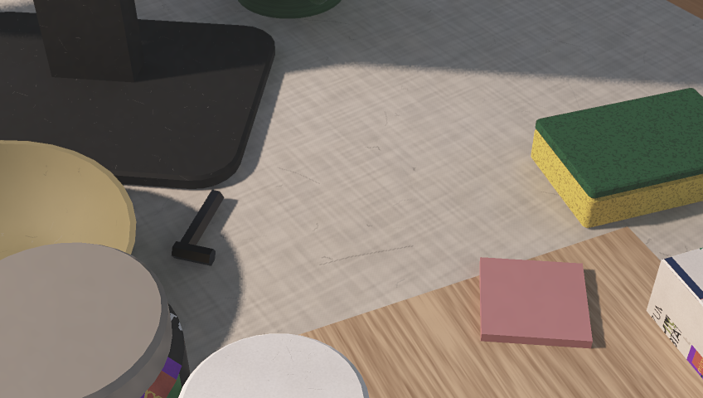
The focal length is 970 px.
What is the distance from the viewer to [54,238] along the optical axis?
52.0cm

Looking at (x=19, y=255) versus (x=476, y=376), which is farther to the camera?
(x=476, y=376)

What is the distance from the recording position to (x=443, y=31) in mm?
692

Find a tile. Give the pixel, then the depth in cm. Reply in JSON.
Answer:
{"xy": [534, 303], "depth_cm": 48.6}

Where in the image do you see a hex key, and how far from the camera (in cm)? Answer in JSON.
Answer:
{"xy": [196, 231], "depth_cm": 52.3}

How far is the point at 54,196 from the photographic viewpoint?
1.726 ft

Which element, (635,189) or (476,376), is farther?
(635,189)

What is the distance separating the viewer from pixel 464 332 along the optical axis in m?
0.478

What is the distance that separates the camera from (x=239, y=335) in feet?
1.567

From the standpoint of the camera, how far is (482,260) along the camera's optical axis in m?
0.509

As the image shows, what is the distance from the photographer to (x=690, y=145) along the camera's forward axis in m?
0.546

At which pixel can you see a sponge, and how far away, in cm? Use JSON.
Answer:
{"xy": [624, 156], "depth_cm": 53.8}

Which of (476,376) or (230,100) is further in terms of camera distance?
(230,100)

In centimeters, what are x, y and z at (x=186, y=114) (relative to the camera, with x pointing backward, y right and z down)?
(-59.9, -10.2, -5.2)

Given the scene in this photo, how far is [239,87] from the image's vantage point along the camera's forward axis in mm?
621

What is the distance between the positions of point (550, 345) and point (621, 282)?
61mm

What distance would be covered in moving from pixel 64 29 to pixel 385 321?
0.285m

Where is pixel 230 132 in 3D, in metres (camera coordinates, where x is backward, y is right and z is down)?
(-0.586, -0.073, -0.040)

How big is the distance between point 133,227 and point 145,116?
13.8 centimetres

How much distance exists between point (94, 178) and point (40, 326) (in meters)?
0.208
